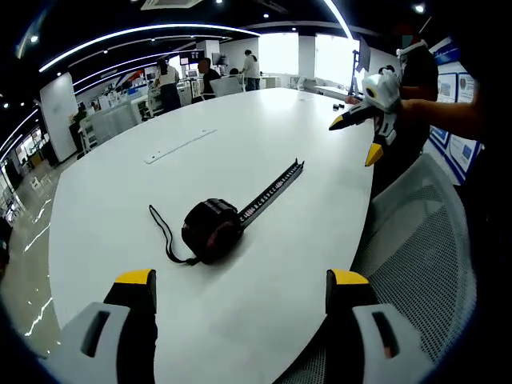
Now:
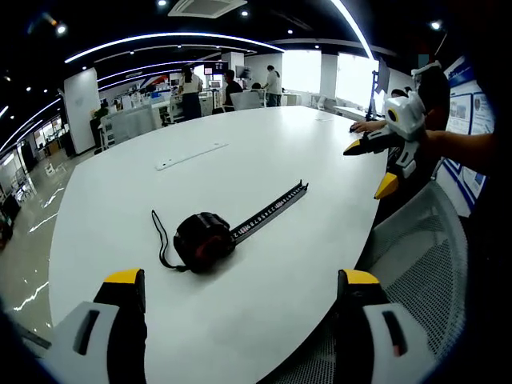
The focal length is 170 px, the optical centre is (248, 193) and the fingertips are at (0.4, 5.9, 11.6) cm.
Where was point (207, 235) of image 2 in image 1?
[218, 222]
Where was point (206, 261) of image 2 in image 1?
[218, 249]
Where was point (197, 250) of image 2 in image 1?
[209, 239]
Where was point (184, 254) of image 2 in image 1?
[194, 246]
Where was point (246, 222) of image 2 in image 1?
[249, 204]
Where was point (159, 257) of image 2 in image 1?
[166, 252]
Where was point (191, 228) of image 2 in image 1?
[200, 217]
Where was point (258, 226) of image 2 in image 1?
[262, 207]
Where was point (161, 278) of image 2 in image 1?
[171, 275]
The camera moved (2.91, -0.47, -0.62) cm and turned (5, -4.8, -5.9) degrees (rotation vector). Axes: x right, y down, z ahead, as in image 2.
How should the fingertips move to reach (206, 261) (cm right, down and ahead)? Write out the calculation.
Same point in image 1: (218, 249)
Lens distortion: too large to triangulate
Depth by eye ~ 23.3 cm
Right of the camera ~ -6.2 cm
Down from the camera ~ 10.0 cm
From the fingertips = (right, down, depth) - fingertips = (-6.2, 10.0, 23.3) - (0.4, 5.9, 11.6) = (-6.6, 4.1, 11.7) cm
Would closing now pinch that exact spot? no
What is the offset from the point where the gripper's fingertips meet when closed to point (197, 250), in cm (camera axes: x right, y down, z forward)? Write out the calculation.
Same point in image 1: (209, 239)
Lens distortion: too large to triangulate
Depth by eye ~ 20.9 cm
Right of the camera ~ -6.8 cm
Down from the camera ~ 7.6 cm
From the fingertips = (right, down, depth) - fingertips = (-6.8, 7.6, 20.9) - (0.4, 5.9, 11.6) = (-7.2, 1.7, 9.3) cm
Would closing now pinch that exact spot? no
